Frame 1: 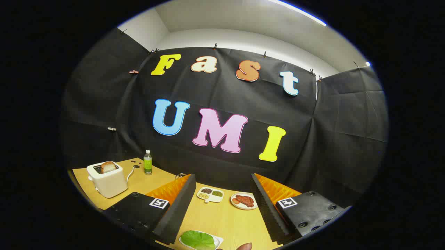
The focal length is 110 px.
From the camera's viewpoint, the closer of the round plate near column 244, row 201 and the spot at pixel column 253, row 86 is the round plate near column 244, row 201.
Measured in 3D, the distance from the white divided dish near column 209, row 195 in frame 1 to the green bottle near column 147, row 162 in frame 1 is 48 cm.
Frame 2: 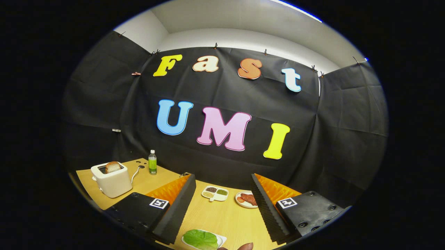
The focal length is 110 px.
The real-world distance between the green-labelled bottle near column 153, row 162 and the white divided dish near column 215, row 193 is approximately 49 cm.
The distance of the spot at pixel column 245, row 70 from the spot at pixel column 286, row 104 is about 46 cm.
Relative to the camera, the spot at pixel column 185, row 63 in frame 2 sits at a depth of 87 cm.
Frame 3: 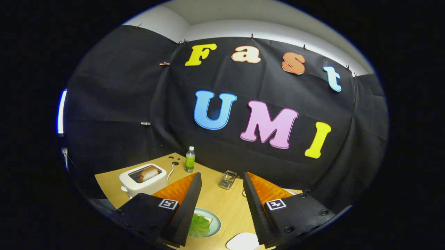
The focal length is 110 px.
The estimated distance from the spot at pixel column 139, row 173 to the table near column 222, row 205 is 43 cm.
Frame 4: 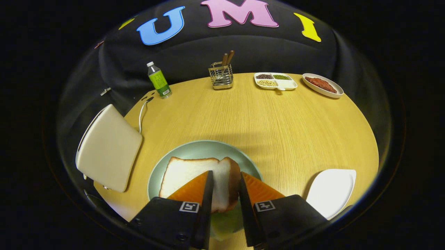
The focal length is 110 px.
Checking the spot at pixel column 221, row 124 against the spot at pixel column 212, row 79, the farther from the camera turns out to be the spot at pixel column 212, row 79.
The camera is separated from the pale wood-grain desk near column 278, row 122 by 25 cm.
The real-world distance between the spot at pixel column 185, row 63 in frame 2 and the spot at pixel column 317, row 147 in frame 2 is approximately 146 cm.
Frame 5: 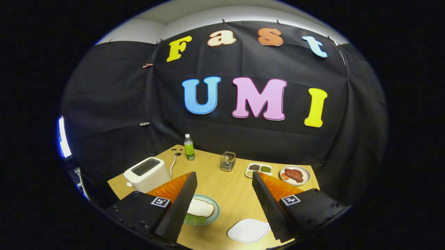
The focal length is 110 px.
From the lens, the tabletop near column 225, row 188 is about 51 cm away.
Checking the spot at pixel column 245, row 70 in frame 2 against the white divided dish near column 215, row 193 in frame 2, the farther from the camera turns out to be the spot at pixel column 245, row 70 in frame 2.
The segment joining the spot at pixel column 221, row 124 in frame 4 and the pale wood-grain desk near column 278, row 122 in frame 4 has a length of 14 cm.
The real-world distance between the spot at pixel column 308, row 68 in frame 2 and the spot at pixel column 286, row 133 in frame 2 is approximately 82 cm.
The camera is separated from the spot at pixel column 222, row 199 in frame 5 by 43 cm.
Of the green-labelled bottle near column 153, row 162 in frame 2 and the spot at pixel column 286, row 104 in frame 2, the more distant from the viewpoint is the spot at pixel column 286, row 104 in frame 2.
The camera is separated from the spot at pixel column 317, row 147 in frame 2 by 70 cm.
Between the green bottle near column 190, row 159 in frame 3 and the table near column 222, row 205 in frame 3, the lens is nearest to the table.
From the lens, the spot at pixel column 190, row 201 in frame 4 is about 8 cm away.
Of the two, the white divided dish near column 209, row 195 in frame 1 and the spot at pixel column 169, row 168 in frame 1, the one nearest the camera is the white divided dish near column 209, row 195 in frame 1.
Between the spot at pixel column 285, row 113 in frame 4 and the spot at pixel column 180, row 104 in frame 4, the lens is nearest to the spot at pixel column 285, row 113 in frame 4.
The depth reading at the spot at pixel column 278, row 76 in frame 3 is 67 cm.
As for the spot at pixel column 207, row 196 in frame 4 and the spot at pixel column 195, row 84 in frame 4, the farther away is the spot at pixel column 195, row 84 in frame 4.
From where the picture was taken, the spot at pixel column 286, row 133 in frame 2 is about 77 cm away.
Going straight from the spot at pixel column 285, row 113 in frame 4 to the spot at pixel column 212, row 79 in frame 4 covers 29 cm.
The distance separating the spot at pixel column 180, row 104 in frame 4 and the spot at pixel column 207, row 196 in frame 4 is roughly 37 cm.
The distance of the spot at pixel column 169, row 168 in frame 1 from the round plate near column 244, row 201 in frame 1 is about 65 cm.
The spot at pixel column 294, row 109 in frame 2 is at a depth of 77 cm.
